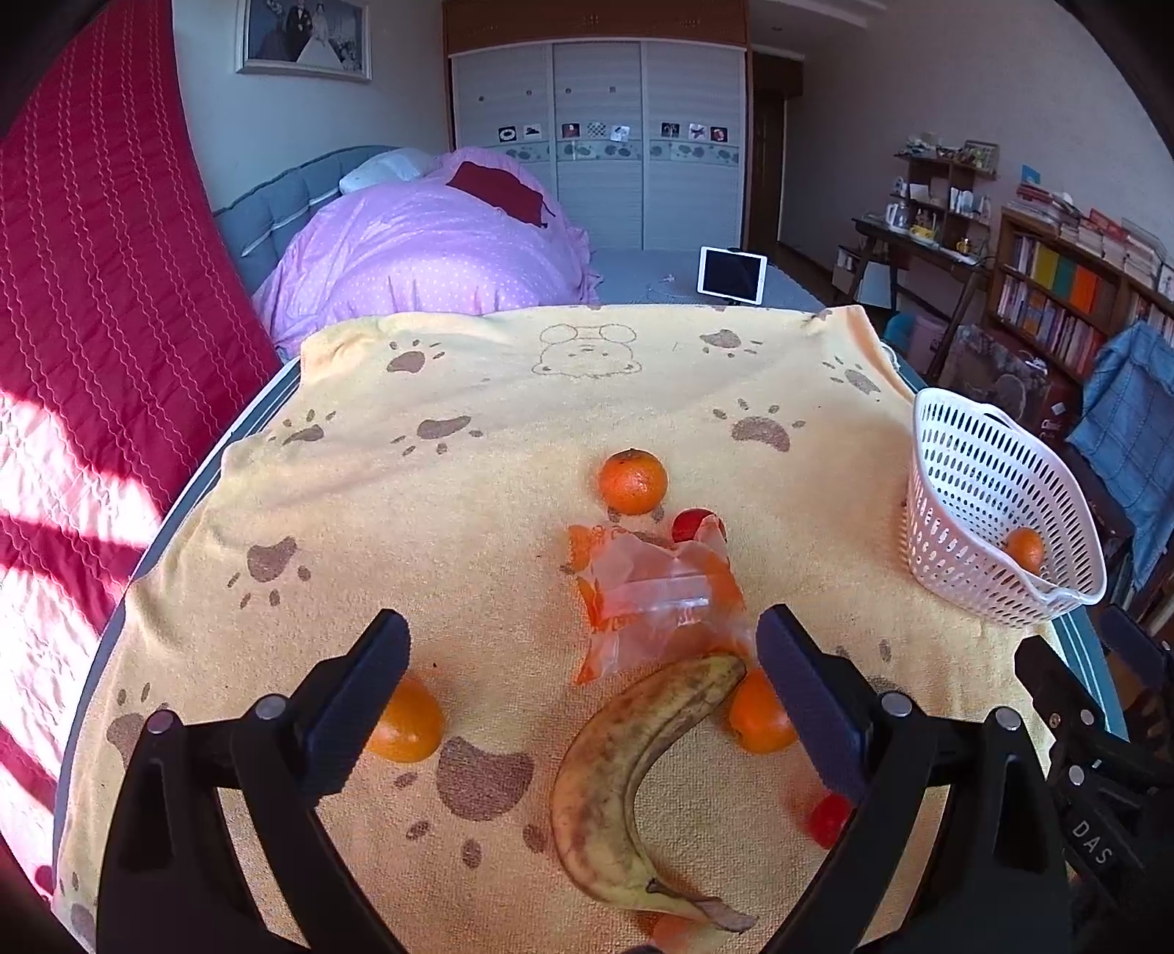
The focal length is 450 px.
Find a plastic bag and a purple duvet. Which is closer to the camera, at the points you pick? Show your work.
Plastic bag: at (658, 601), depth ~ 17.9 cm
Purple duvet: at (397, 246), depth ~ 93.9 cm
Depths: 17.9 < 93.9
Closer to the camera: plastic bag
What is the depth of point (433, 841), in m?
0.137
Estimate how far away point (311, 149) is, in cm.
126.2
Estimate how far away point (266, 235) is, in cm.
102.1
